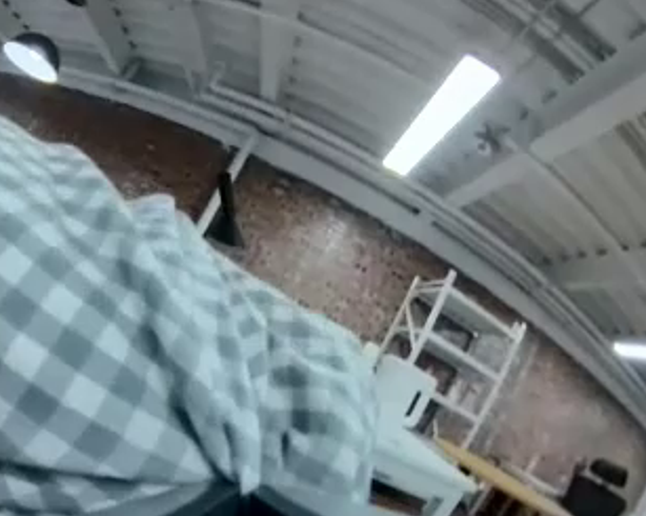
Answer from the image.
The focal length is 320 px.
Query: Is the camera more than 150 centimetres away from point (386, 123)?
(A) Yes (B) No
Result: (A) Yes
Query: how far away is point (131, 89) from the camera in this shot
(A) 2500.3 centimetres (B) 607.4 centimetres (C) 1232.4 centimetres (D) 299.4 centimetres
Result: (D) 299.4 centimetres
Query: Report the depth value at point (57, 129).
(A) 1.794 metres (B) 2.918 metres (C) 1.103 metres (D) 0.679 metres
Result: (B) 2.918 metres
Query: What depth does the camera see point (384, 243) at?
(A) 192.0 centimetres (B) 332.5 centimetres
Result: (B) 332.5 centimetres
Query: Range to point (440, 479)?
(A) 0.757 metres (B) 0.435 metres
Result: (A) 0.757 metres
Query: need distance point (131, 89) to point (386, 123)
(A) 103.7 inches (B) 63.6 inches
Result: (A) 103.7 inches
